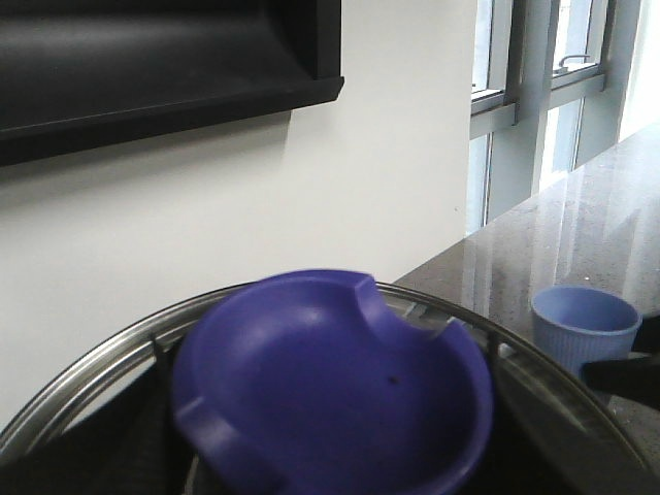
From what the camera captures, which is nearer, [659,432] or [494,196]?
[659,432]

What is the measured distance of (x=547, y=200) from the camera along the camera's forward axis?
3.464ft

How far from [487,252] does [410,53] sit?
0.359 m

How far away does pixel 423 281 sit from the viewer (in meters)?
0.767

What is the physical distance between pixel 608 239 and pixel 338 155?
1.770 ft

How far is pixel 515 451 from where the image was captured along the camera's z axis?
0.303ft

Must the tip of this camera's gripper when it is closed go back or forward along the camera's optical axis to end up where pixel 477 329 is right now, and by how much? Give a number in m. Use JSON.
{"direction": "forward", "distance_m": 0.065}

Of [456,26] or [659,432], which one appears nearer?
[659,432]

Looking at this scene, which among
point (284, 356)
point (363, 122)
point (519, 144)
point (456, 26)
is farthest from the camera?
point (519, 144)

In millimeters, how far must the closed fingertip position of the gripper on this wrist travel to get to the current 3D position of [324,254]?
530

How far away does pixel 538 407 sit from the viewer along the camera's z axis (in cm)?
8.8

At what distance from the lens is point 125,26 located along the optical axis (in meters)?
0.382

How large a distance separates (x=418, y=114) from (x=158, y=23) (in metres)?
0.411

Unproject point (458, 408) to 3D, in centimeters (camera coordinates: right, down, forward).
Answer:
(2.5, 3.5, 9.8)

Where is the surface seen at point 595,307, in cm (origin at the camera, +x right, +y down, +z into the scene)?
(24.1, 7.4, 46.7)

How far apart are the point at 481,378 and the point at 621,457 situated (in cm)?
3.3

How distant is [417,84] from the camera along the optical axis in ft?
2.292

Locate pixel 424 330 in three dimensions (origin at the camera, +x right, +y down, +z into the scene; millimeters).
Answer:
(21, 24, 116)

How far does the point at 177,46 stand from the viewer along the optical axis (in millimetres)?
407

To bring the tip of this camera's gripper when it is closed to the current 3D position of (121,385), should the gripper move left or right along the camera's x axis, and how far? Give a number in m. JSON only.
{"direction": "left", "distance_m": 0.035}

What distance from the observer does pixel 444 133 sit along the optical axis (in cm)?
78.4

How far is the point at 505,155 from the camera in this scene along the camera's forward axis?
1777 millimetres

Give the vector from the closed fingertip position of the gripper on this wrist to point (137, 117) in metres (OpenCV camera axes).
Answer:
(-0.134, -0.110, 0.241)

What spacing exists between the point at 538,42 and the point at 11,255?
1.641 m

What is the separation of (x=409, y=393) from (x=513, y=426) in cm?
2.1

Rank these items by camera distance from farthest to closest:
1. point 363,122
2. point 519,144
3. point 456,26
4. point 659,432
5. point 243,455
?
point 519,144 > point 456,26 > point 363,122 > point 659,432 > point 243,455

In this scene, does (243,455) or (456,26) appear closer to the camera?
(243,455)
